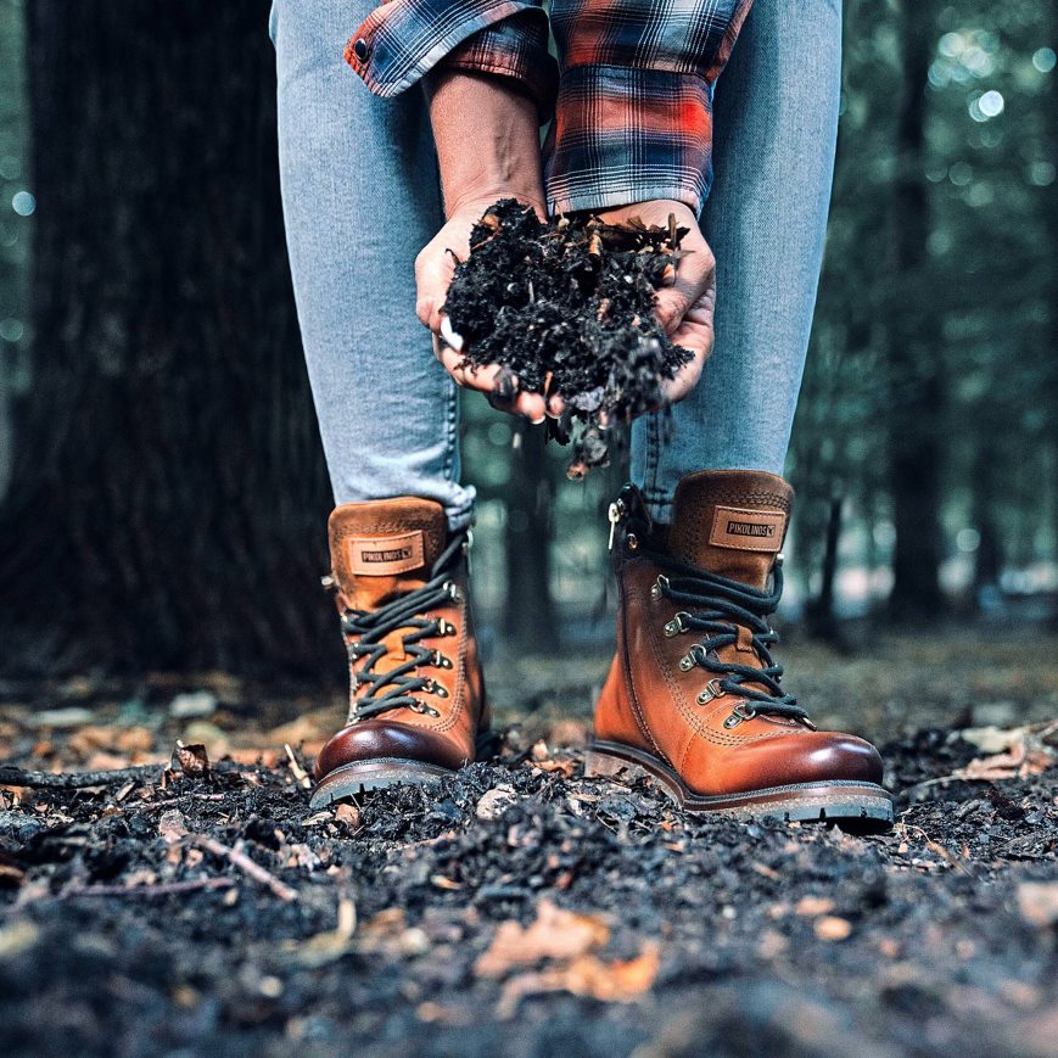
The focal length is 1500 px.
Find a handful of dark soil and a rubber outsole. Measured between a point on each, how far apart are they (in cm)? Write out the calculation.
Handful of dark soil: at (569, 315), depth ≈ 81.9 cm
Rubber outsole: at (753, 802), depth ≈ 84.6 cm
Offset in the image plane ≈ 29.1 cm
Depth offset = 84.6 − 81.9 = 2.7 cm
Distance = √(offset in the image plane² + depth offset²) = √(29.1² + 2.7²) = 29.2 cm
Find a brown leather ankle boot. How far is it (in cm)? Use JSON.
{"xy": [718, 665], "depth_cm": 91.4}
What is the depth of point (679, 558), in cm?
94.5
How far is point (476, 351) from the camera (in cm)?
82.4
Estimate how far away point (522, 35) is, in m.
0.87
